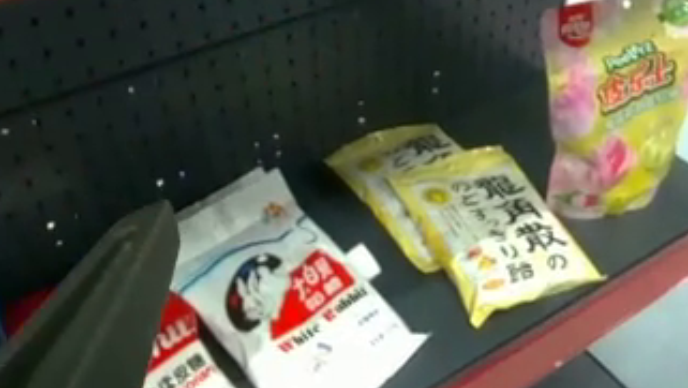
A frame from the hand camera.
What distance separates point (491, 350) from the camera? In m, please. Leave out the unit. 0.538
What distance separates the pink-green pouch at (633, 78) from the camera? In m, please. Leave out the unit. 0.586
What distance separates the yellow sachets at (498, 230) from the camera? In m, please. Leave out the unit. 0.600
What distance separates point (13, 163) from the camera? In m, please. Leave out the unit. 0.554
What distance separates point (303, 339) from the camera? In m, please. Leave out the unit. 0.511
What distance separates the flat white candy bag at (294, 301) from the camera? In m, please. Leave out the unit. 0.532
